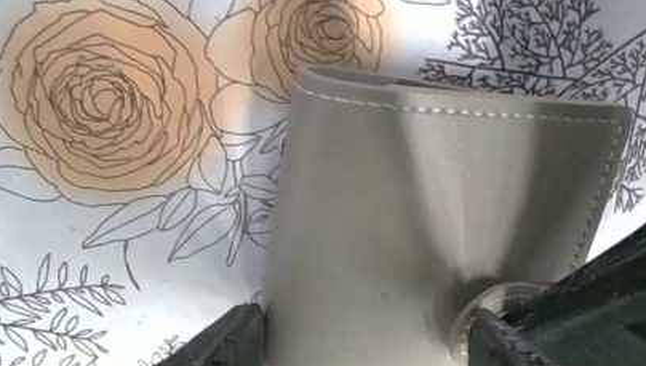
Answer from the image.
**Distance of the point at (x=510, y=170) from the lens?**
Approximately 139 millimetres

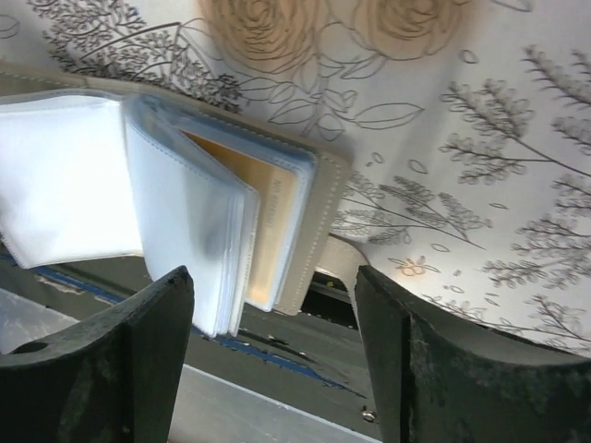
**Distance of the point at (x=411, y=205) from the lens?**
Approximately 144 millimetres

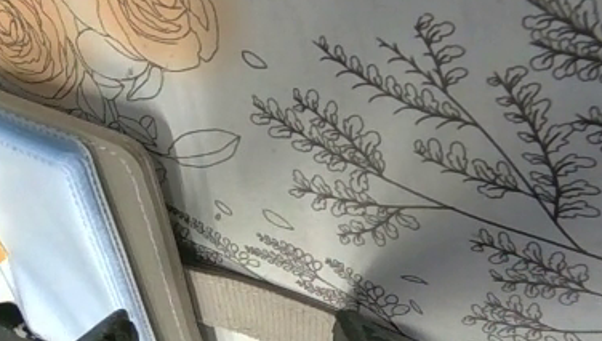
**Distance of the point at (x=500, y=114) from the lens?**
Approximately 101 millimetres

